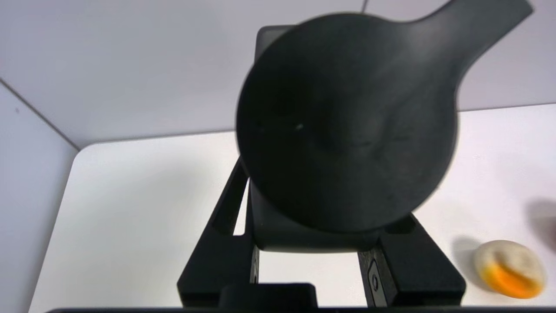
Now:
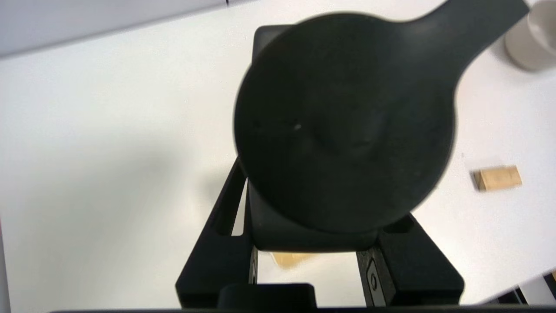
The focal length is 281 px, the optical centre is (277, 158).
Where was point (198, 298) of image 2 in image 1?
on the gripper
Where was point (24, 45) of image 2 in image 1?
[116, 136]
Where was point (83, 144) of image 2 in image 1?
[139, 257]
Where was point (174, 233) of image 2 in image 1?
out of view
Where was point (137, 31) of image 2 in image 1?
[227, 136]
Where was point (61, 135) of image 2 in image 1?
[119, 242]
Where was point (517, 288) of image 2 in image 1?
out of view
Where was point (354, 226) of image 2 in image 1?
on the gripper
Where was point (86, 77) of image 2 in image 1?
[164, 177]
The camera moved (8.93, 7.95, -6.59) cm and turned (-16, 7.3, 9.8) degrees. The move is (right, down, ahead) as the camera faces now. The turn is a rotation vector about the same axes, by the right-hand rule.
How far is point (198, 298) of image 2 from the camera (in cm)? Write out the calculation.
In image 1: it moves with the camera, so can't triangulate
Depth by eye ≈ 9.2 cm
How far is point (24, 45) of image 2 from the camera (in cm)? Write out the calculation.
In image 1: (116, 136)
Lens distortion: small
Without the rotation = (116, 136) rotated by (16, -7.3, -9.8) degrees = (45, 84)
Disparity in y = 84 - 45 = 39 px
Pixels from centre = 84 - 158 = -74 px
Depth = (focal length · move down - pixels from centre · move ahead) / disparity = (281 · 7.95 - (-74) · (-6.59)) / 39 = (2233.95 - 487.66) / 39 = 1746.29 / 39 = 44.8 cm
